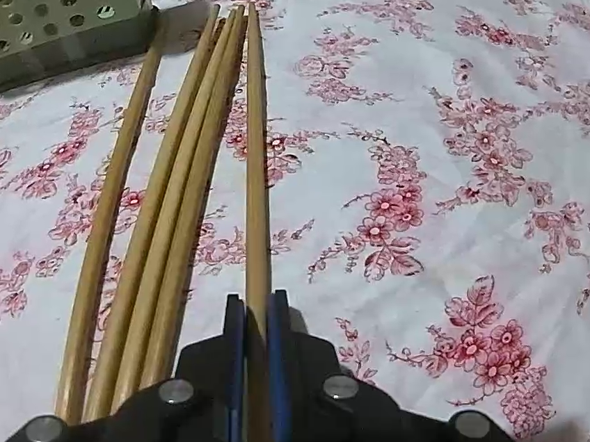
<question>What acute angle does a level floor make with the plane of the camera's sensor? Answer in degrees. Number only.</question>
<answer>35</answer>
